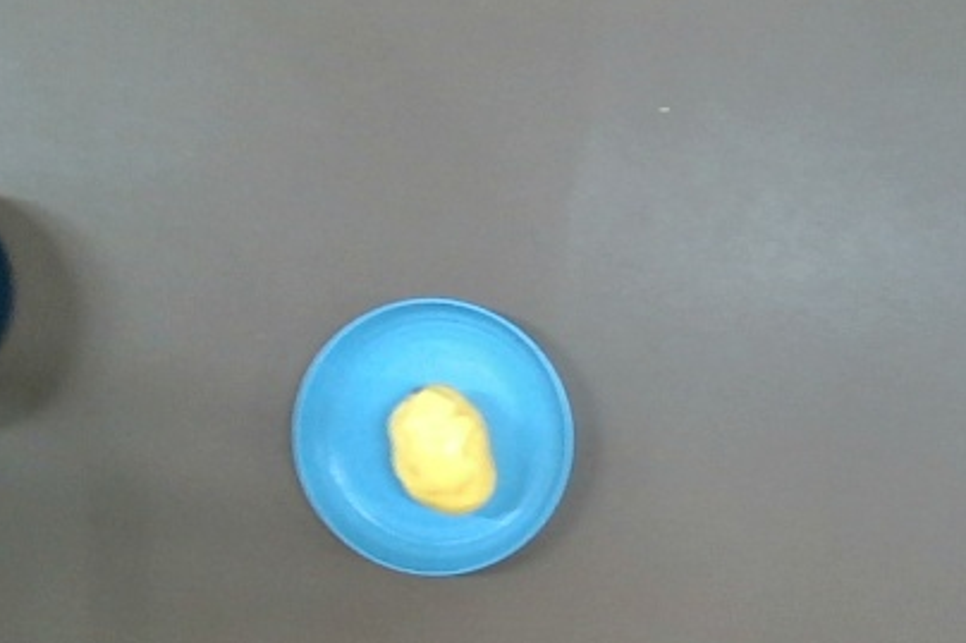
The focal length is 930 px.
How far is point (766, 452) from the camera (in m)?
0.67
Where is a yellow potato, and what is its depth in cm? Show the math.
Pixel: (438, 433)
Endpoints: (428, 386), (453, 512)
Size in the image = sqrt((453 - 428)**2 + (512 - 386)**2) = 128 px
Actual size ~ 8.9 cm
Depth = focal length * actual size / size in the image = 930 * 8.9 / 128 = 64.7 cm
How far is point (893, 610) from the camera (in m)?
0.68
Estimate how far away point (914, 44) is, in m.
0.64
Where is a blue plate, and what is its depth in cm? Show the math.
Pixel: (407, 345)
Endpoints: (292, 437), (572, 437)
Size in the image = 572 - 292 = 280 px
Actual size ~ 20.1 cm
Depth = focal length * actual size / size in the image = 930 * 20.1 / 280 = 66.8 cm
